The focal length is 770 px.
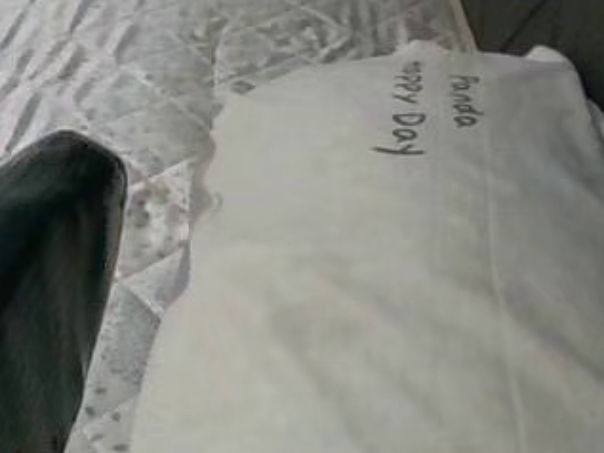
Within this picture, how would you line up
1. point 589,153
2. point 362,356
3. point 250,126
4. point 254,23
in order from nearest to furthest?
point 362,356 → point 589,153 → point 250,126 → point 254,23

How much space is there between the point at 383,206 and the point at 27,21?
64.1cm

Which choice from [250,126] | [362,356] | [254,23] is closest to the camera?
[362,356]

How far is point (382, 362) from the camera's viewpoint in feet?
1.219

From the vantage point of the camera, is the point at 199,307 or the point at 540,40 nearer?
the point at 199,307

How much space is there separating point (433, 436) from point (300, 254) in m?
0.133

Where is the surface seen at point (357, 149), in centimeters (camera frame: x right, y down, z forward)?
(3.7, -5.0, 49.6)

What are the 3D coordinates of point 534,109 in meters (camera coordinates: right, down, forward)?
(0.166, -0.083, 0.540)

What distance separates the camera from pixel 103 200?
0.091 m

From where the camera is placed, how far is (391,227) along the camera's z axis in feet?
1.423

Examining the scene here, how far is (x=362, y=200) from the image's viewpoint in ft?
1.496

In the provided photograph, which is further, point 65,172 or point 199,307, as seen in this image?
point 199,307

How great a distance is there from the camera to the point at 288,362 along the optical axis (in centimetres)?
38.6

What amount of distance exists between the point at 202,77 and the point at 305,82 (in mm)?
243

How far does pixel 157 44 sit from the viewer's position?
2.926 ft

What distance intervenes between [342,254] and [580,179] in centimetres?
17.1

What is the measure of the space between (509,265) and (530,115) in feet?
0.544

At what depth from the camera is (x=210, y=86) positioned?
2.738 ft

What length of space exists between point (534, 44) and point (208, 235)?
0.411m

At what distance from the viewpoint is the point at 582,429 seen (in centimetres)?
34.3

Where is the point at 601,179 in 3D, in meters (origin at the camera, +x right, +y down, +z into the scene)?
(0.196, -0.031, 0.499)

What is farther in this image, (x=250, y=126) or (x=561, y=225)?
(x=250, y=126)

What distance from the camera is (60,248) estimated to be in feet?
0.258
